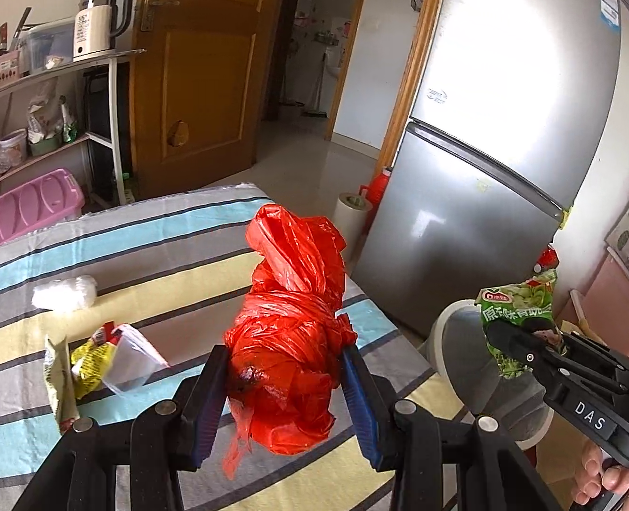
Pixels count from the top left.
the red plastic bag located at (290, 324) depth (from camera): 0.104 m.
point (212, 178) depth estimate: 1.429 m.
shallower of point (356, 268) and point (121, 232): Point (121, 232).
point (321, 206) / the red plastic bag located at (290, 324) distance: 1.428 m.
